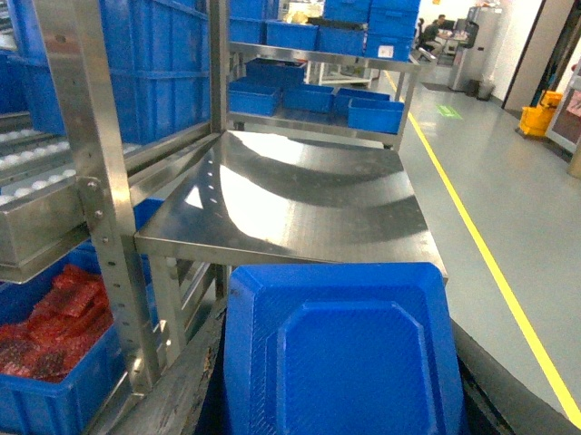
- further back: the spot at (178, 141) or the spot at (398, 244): The spot at (178, 141)
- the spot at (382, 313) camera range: 6.8 centimeters
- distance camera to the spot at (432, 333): 6.8 centimeters
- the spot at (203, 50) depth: 107.8 centimeters
